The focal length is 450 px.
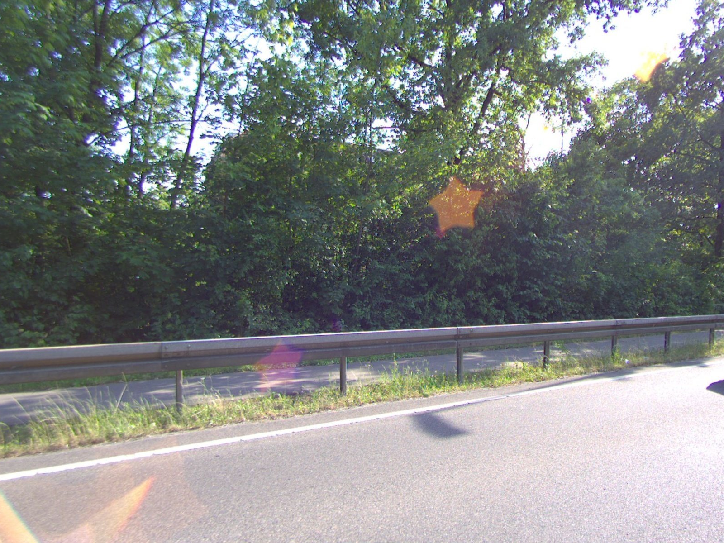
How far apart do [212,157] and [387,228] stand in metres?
4.71

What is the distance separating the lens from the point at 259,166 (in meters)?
9.04

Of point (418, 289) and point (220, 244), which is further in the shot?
point (418, 289)

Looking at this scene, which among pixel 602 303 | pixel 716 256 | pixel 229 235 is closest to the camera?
pixel 229 235

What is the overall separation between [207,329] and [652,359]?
27.8ft

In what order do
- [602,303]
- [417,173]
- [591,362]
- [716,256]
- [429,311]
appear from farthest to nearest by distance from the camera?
[716,256] → [602,303] → [429,311] → [417,173] → [591,362]

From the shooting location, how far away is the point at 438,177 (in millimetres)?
11205

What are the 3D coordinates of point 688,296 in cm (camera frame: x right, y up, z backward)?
(1262, -92, -1647)

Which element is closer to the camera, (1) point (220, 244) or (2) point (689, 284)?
(1) point (220, 244)

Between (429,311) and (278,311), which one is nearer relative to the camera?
(278,311)

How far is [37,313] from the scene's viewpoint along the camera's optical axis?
7.54m

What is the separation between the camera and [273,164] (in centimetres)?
997

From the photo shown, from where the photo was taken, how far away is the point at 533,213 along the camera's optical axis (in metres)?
13.0

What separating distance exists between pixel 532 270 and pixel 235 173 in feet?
29.9

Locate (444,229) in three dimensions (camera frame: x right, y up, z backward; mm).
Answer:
(2293, 1122, -12197)

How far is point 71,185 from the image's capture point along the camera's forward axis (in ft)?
26.6

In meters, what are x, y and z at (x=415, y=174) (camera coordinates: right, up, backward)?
(1.16, 2.02, -9.62)

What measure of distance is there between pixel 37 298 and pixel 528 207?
36.8ft

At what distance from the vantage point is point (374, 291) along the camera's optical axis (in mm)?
10204

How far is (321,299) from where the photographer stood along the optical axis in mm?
10511

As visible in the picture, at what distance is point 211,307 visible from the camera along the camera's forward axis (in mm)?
8574

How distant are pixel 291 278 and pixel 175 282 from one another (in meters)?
2.13

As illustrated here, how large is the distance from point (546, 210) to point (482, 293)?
2.96 m
